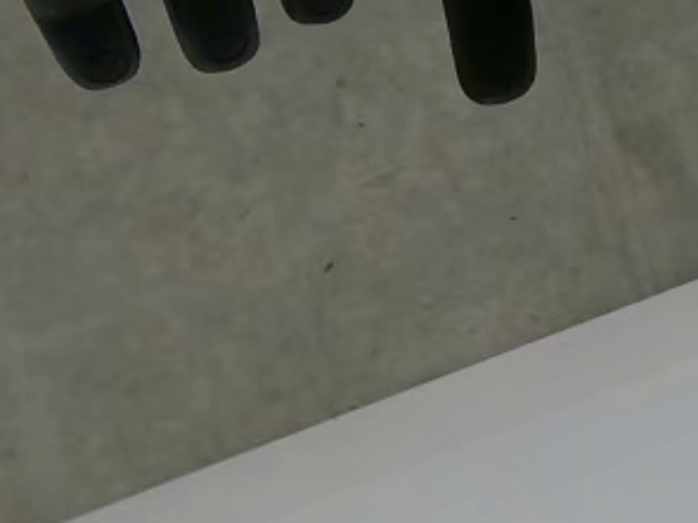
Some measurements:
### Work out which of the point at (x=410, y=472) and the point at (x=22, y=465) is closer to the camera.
The point at (x=410, y=472).

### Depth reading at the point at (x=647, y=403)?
17.4 inches.

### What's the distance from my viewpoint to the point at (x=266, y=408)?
25.5 inches.

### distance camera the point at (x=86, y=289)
25.1 inches.

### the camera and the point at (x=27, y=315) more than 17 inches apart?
Yep.

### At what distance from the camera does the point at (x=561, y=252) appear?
25.3 inches.

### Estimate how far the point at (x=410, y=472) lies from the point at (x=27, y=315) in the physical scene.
11.7 inches.

